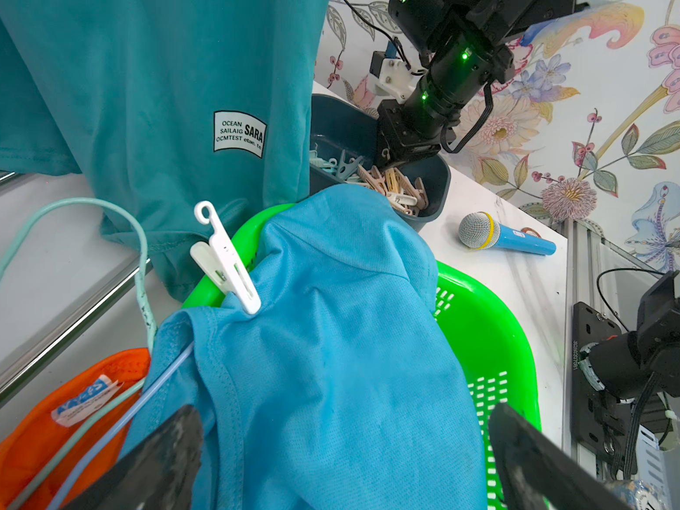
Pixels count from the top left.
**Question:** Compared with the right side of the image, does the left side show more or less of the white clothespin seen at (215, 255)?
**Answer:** more

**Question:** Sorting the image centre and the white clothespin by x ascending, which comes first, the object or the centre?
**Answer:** the object

